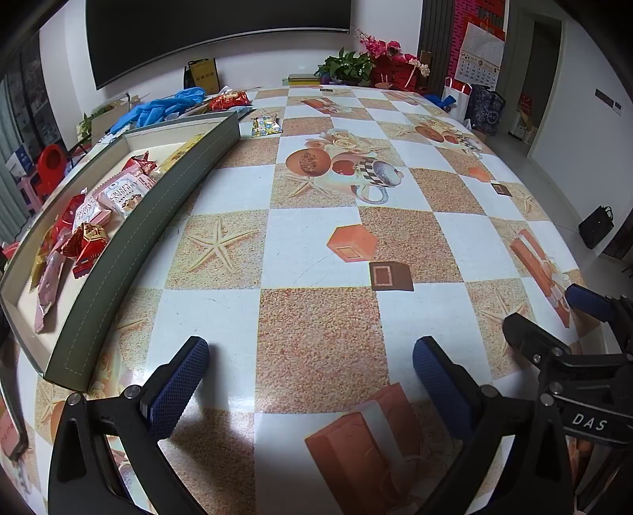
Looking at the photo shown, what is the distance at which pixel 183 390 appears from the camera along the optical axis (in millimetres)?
78

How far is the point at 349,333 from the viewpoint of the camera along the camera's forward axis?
11.7 cm

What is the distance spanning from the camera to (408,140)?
9.78 inches

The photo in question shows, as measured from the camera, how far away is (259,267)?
139 mm

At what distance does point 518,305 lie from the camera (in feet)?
0.401

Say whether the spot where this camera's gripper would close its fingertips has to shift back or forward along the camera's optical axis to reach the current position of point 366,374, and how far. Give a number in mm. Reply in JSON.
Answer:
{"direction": "back", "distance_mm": 26}

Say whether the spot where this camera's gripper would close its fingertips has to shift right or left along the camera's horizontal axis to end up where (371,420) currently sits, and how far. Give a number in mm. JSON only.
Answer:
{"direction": "right", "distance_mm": 27}

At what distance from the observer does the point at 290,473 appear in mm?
77

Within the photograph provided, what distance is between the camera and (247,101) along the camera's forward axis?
12.57 inches

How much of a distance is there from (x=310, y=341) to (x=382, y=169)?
16.8 cm

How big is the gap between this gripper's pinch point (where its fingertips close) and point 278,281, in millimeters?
34

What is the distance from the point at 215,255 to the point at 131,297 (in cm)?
6.4

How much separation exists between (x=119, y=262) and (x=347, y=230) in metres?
0.152

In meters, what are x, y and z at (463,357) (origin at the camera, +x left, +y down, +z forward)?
(-0.082, 0.047, 0.106)

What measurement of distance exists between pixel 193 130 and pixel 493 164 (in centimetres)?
37.8

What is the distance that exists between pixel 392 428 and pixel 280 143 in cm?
26.1

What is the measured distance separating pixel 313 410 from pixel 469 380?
0.066m

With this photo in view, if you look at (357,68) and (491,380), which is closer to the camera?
(491,380)

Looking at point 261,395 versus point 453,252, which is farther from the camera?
point 453,252

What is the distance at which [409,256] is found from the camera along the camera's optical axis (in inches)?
5.67

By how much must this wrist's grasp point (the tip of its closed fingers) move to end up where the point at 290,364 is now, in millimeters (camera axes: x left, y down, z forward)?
(9, 9, -23)

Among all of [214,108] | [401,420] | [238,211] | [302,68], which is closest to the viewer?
[401,420]

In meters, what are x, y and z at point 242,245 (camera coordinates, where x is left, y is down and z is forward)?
(0.043, -0.016, 0.149)

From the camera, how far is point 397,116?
304 mm

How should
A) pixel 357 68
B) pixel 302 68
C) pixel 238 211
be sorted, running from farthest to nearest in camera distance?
pixel 302 68, pixel 357 68, pixel 238 211

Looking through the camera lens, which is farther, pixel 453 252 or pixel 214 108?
pixel 214 108

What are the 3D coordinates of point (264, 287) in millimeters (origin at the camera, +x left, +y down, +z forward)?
(25, 9, 132)
